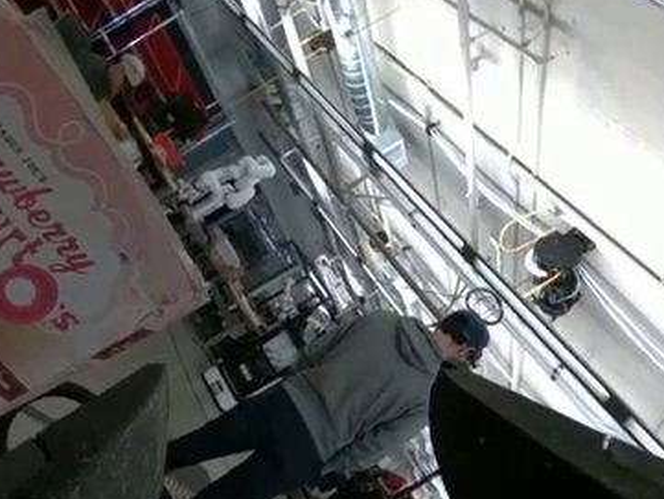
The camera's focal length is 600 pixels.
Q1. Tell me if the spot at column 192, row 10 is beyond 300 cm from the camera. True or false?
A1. True.

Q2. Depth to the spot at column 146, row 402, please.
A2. 8 cm.

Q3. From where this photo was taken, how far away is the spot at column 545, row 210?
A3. 369 cm.

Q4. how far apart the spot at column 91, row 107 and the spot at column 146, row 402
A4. 28 cm.

